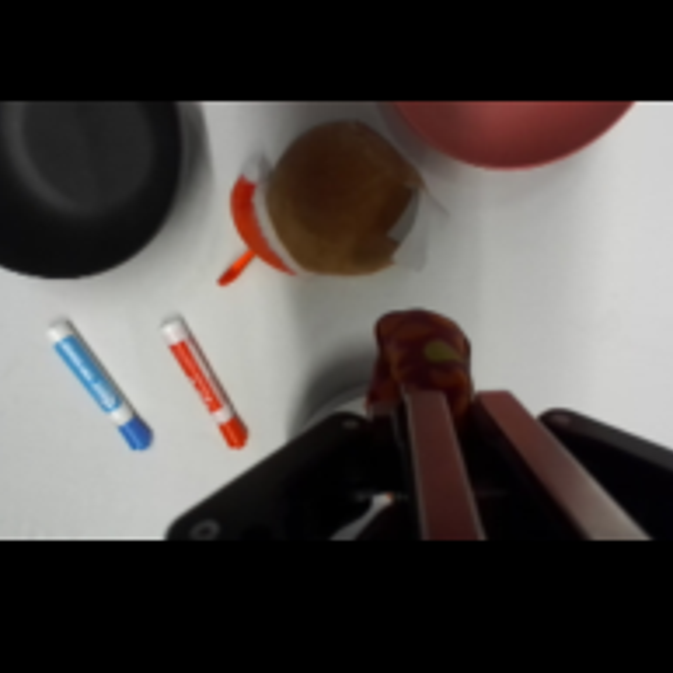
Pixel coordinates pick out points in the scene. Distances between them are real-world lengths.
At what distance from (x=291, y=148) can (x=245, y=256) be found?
3.49 inches

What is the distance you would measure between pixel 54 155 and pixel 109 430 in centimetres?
22.0

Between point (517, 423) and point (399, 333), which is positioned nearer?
point (517, 423)

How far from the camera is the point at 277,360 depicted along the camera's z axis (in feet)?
1.14

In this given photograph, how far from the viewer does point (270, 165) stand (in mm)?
303

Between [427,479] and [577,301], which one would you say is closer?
[427,479]

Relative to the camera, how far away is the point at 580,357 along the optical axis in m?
0.35

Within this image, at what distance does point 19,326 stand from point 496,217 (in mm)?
382

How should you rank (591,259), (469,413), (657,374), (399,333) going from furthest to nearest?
(657,374) > (591,259) > (399,333) > (469,413)

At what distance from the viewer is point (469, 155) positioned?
25.8 cm

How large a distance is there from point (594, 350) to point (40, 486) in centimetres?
49.4

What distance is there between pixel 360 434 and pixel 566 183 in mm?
293

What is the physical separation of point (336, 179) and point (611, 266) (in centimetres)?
23.7

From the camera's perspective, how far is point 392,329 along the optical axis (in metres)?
0.15

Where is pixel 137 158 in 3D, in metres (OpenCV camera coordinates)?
(-0.141, -0.127, 0.299)

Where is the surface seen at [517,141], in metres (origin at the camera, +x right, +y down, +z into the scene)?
(0.119, -0.129, 0.272)

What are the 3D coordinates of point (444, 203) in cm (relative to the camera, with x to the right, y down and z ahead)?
(8.1, -9.9, 31.1)

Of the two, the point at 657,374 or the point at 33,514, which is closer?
the point at 657,374

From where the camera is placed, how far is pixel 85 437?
36.9cm

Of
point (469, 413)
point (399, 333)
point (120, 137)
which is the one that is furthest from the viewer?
point (120, 137)

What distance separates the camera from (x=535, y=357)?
348 mm

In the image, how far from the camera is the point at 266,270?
12.82 inches

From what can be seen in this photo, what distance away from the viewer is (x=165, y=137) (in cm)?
28.8
